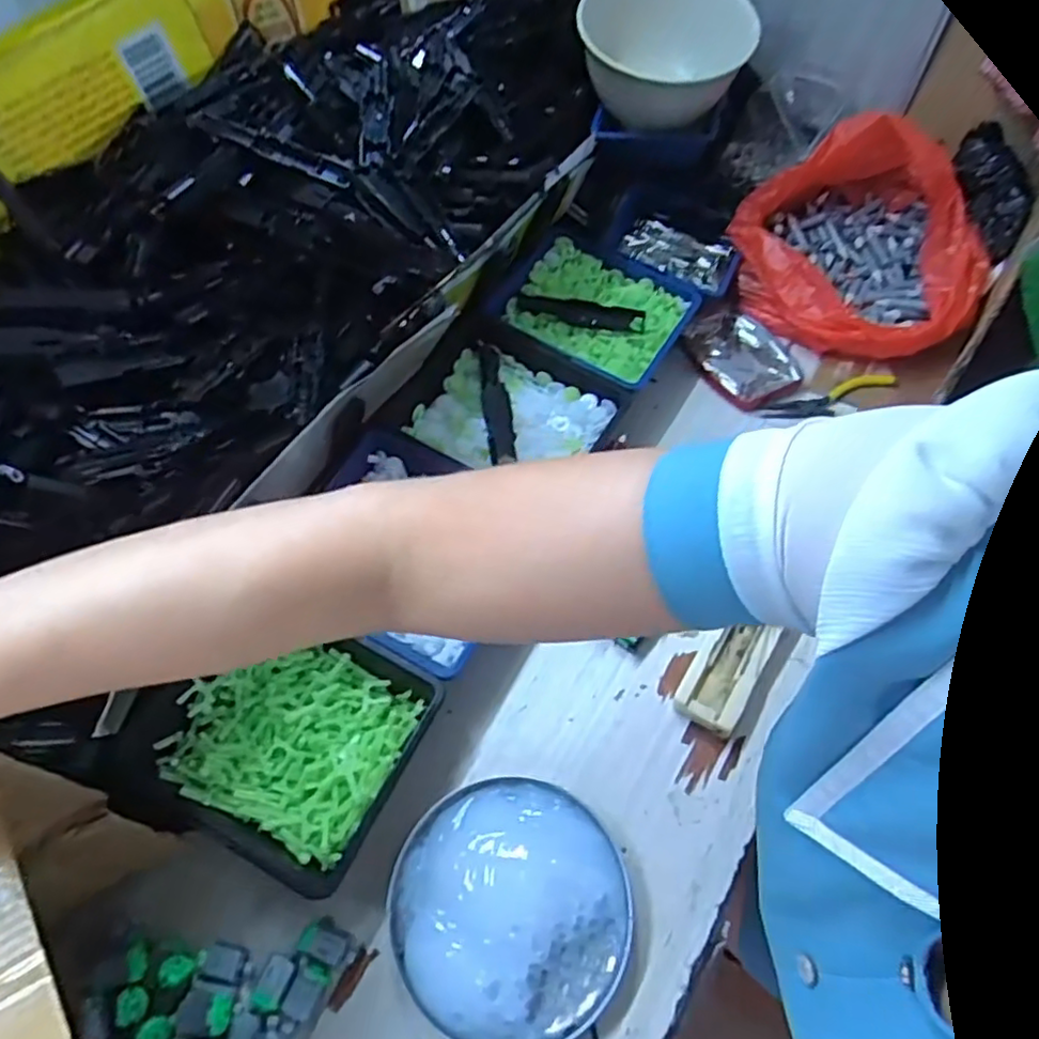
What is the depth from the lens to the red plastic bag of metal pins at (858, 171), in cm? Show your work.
Edges: (728, 236), (979, 236)
Actual span across the line of sight ≈ 23.8 cm
Span in pixels = 979 − 728 = 251 px
Focal length ≈ 680 px
Depth = focal length × actual span / span in pixels = 680 × 23.8 / 251 = 64.5 cm
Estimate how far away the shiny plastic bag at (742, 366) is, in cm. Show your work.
Edges: (700, 318), (781, 398)
Actual span across the line of sight ≈ 11.1 cm
Span in pixels = √((781 − 700)² + (398 − 318)²) = 114 px
Depth = focal length × actual span / span in pixels = 680 × 11.1 / 114 = 66.2 cm
